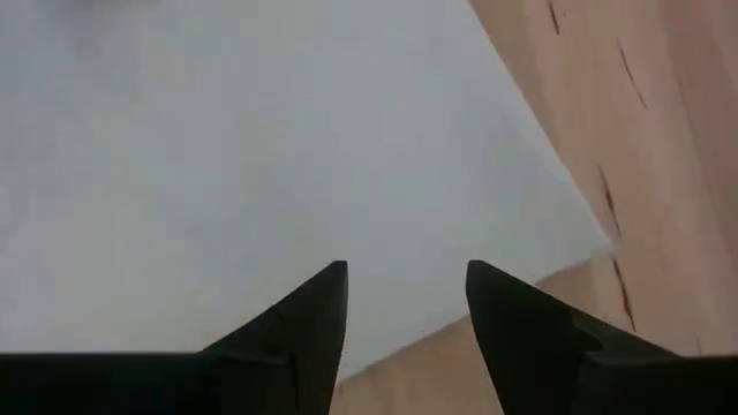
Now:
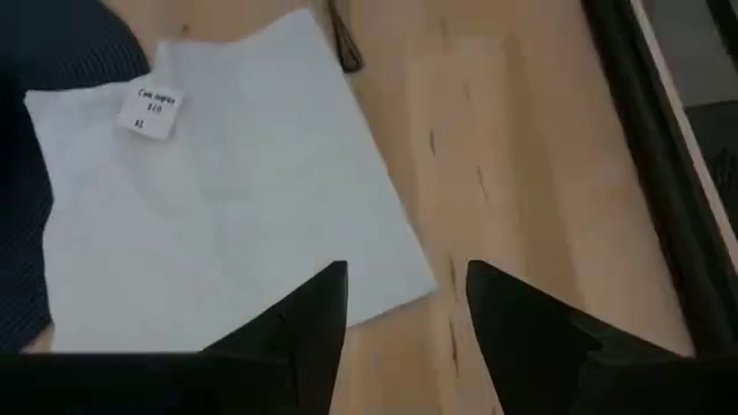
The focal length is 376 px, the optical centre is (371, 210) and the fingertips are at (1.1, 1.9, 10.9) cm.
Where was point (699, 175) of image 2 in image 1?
out of view
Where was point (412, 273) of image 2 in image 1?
[562, 221]
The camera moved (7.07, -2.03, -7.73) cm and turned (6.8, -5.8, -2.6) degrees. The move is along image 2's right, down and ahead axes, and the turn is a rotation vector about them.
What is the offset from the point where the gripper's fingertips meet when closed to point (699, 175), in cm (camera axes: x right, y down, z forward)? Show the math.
Same point in image 1: out of view, so can't triangulate
Estimated depth: about 22.2 cm
Right of the camera: about 19.6 cm
Down from the camera: about -2.1 cm
From the fingertips = (right, down, depth) - fingertips = (19.6, -2.1, 22.2) - (1.1, 1.9, 10.9) = (18.5, -4.0, 11.3) cm
Between the fingers? no
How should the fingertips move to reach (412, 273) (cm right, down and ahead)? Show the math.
Same point in image 1: (562, 221)
Lens distortion: small
Without the rotation = (562, 221) rotated by (-6.8, 5.8, 2.6) degrees = (614, 278)
Disparity in x = 614 - 412 = 202 px
Pixels from centre = 614 - 371 = 243 px
Depth = (focal length * move right - pixels from centre * move ahead) / disparity = (376 * 7.07 - 243 * (-7.73)) / 202 = (2658.32 - (-1878.39)) / 202 = 4536.71 / 202 = 22.5 cm
Right of the camera = (x - centre x) * depth / focal length = (412 - 371) * 22.5 / 376 = 2.5 cm
Down from the camera = (y - centre y) * depth / focal length = (273 - 210) * 22.5 / 376 = 3.8 cm
From the fingertips = (right, down, depth) - fingertips = (2.5, 3.8, 22.5) - (1.1, 1.9, 10.9) = (1.4, 1.9, 11.6) cm
Between the fingers? no
